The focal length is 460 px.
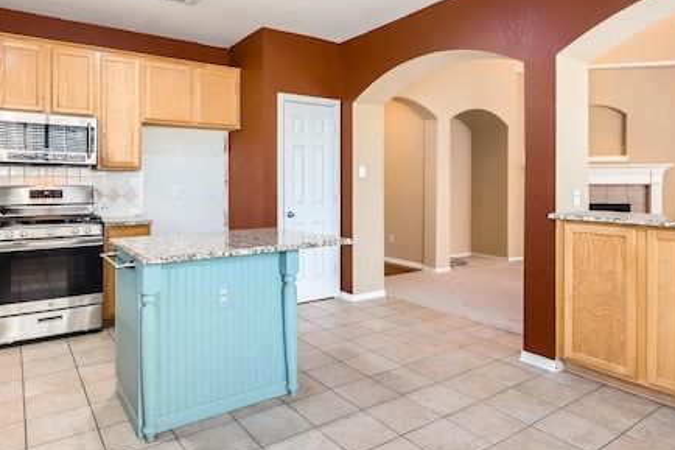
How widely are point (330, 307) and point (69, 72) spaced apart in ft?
10.7

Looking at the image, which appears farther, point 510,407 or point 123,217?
point 123,217

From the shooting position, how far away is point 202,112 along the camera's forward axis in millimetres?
4530

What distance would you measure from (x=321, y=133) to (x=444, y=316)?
2224mm

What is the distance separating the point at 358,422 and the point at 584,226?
1853 mm

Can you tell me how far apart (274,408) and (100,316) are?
2071mm

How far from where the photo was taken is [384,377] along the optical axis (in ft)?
10.0

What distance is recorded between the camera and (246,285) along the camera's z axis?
2.58 metres

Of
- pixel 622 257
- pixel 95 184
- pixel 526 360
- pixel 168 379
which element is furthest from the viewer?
pixel 95 184

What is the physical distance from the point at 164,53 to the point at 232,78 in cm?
77

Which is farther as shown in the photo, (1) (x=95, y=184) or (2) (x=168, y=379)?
(1) (x=95, y=184)

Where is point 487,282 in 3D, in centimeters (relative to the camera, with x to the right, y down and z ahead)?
(194, 73, 607)

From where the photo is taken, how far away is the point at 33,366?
3.17 meters

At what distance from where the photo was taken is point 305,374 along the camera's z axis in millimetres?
3099

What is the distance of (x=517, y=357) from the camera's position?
136 inches

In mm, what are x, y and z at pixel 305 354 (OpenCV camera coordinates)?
(-241, 943, 3448)

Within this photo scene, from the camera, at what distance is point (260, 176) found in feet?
14.7

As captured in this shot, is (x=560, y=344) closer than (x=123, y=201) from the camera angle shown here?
Yes

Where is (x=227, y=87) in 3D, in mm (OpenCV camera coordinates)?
(-1159, -1450, 4663)

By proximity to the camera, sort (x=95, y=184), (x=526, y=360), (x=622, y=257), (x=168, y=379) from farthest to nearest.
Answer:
(x=95, y=184), (x=526, y=360), (x=622, y=257), (x=168, y=379)

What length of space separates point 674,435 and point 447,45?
2.93 metres

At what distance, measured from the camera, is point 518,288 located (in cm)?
569

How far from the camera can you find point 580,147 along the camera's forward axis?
127 inches
